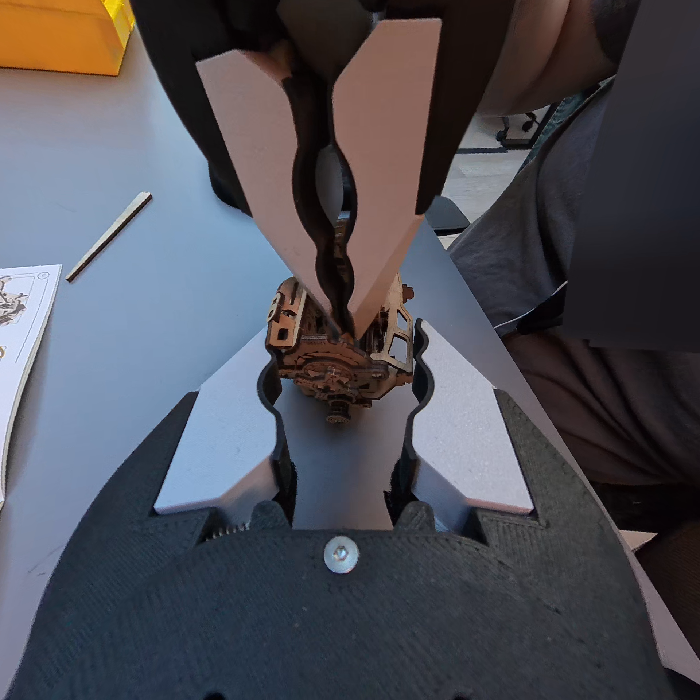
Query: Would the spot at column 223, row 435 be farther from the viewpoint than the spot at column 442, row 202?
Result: No
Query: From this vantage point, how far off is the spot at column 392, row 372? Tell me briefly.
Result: Somewhere near 144mm.
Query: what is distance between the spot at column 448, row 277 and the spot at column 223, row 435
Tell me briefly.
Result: Around 230mm.
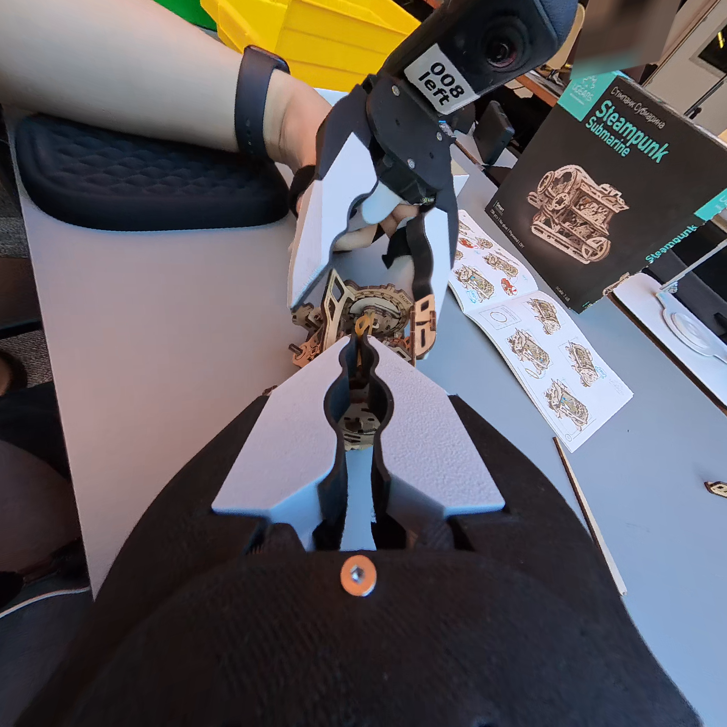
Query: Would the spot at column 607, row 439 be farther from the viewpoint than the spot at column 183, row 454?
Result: Yes
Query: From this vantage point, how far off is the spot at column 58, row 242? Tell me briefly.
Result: Somewhere near 197mm.
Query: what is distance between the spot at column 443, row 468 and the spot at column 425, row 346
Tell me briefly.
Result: Around 99mm.
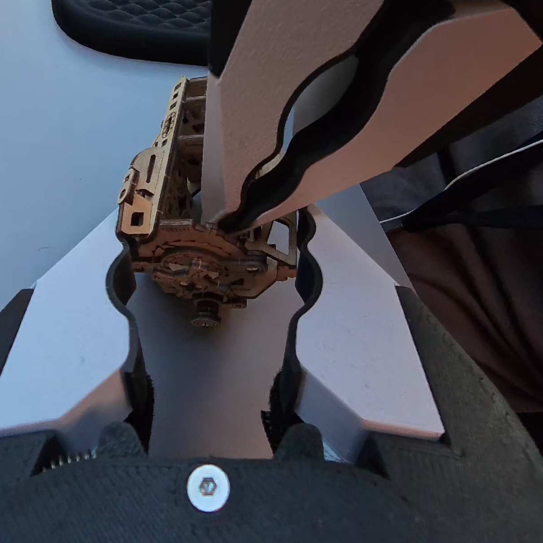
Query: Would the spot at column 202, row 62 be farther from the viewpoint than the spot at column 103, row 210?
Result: Yes
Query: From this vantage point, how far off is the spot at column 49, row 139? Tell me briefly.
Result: Somewhere near 184mm.
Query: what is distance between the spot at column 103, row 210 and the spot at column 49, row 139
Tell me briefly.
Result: Around 57mm.
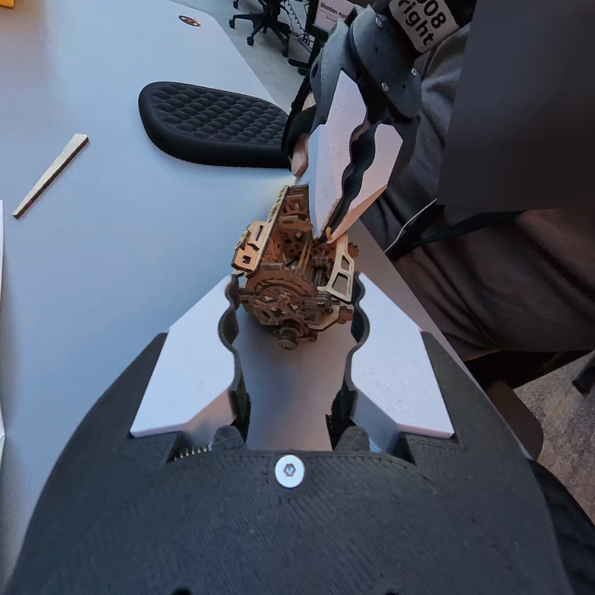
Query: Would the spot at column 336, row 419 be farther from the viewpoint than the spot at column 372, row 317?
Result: Yes
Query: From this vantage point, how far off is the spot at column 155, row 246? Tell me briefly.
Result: Somewhere near 188mm.
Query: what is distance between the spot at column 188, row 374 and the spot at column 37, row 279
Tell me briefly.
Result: Around 147mm.
